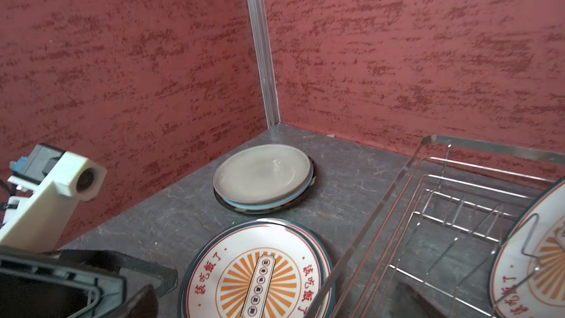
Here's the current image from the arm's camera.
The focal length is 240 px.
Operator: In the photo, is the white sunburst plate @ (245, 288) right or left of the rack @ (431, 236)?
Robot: Left.
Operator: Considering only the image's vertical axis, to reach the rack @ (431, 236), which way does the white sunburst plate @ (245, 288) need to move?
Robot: Up.
